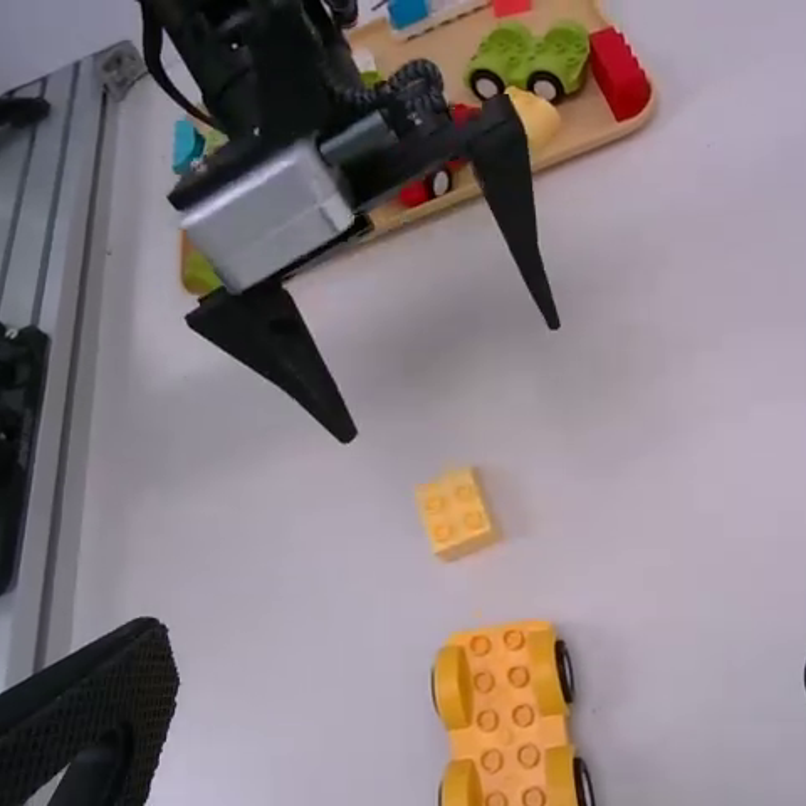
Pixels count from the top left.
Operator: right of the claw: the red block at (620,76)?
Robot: Yes.
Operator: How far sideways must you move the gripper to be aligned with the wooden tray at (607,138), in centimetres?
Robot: About 8.3 cm right.
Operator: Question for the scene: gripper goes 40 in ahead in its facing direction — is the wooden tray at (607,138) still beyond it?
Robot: No.
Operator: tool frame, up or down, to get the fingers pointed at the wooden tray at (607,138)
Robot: It's up.
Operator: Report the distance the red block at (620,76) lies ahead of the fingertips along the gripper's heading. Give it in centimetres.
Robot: It's 42.9 cm.
